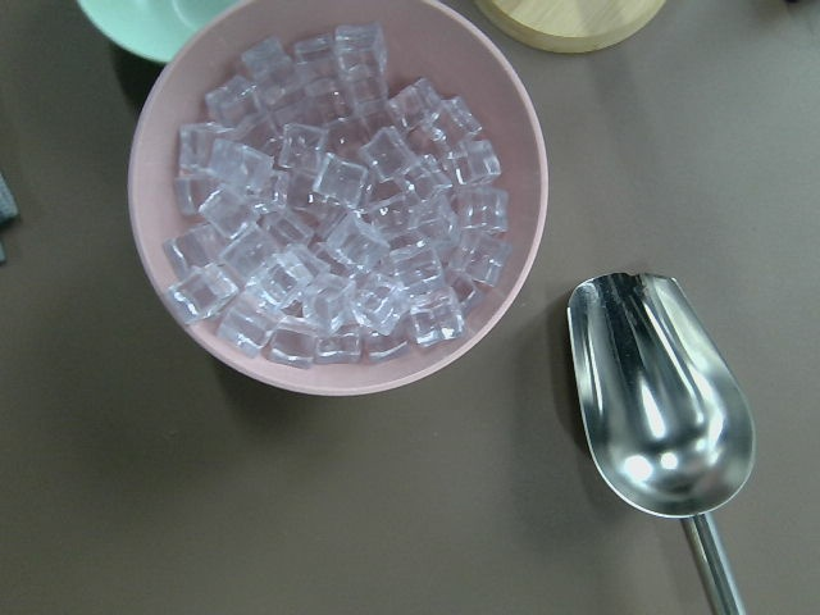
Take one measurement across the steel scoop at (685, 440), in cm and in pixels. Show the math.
True span ≈ 9.6 cm
Edges: (597, 466), (751, 422)
Span in the image = √((751 − 597)² + (466 − 422)²) = 160 px
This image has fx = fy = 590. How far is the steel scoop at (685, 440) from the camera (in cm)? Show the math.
Distance from the camera = focal length × true span ÷ span in the image = 590 × 9.6 ÷ 160 = 35.4 cm
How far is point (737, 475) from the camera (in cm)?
34.2
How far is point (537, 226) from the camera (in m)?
0.288
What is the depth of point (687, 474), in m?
0.356
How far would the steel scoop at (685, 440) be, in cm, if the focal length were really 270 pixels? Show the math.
Distance from the camera = focal length × true span ÷ span in the image = 270 × 9.6 ÷ 160 = 16.2 cm
